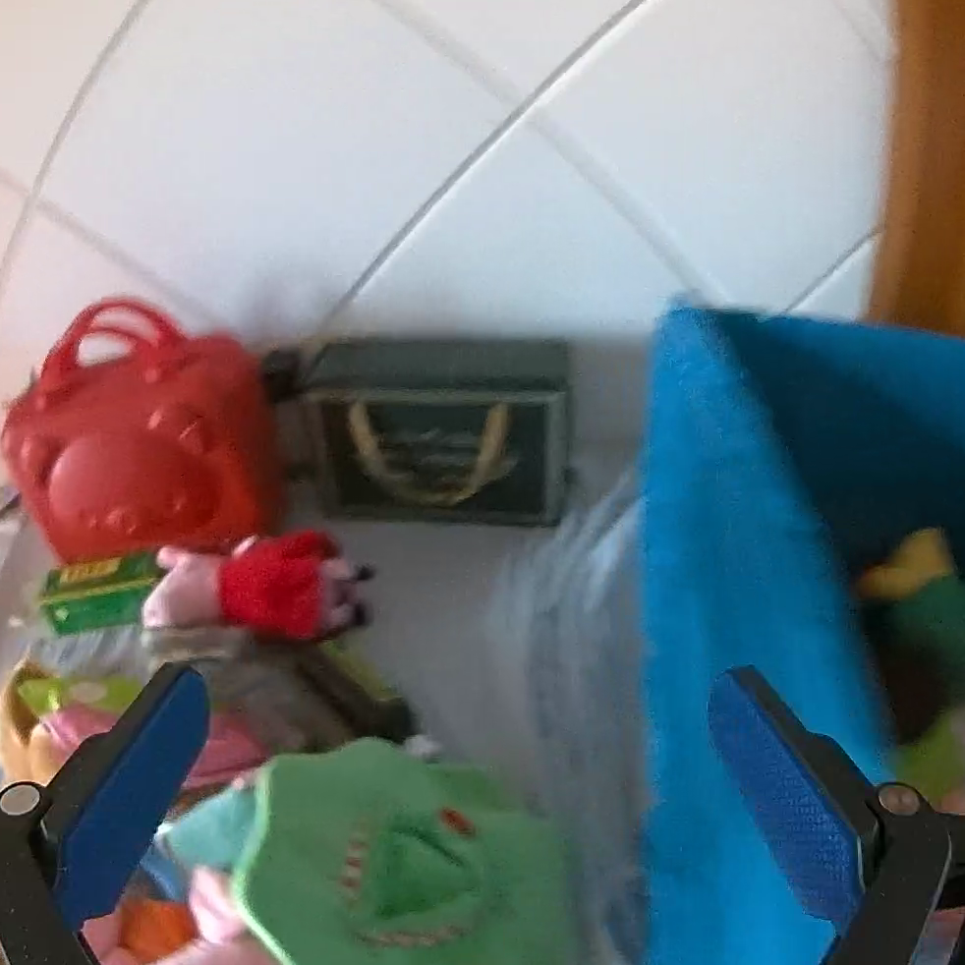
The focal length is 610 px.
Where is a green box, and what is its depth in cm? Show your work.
Position in the image: (425, 430)
Edges: (309, 430), (570, 432)
Size in pixels = sqrt((570 - 309)^2 + (432 - 430)^2) = 261 px
Actual size ≈ 26.4 cm
Depth = focal length * actual size / size in pixels = 610 * 26.4 / 261 = 61.7 cm
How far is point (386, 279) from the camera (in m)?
0.66
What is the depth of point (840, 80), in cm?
49.4
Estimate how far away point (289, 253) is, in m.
0.63
